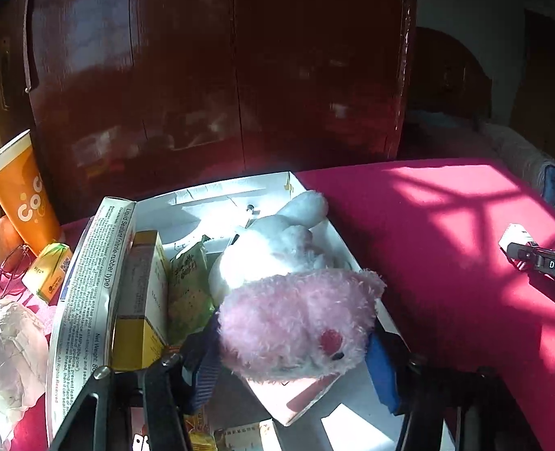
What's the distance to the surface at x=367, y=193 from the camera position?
0.325 m

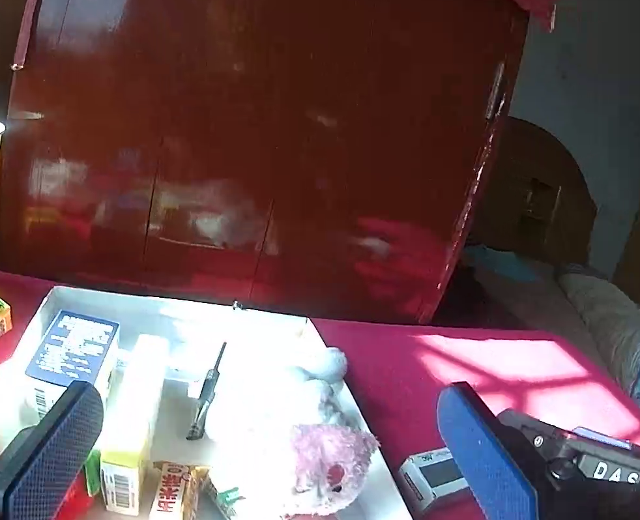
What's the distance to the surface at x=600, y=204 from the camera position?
2.612 m

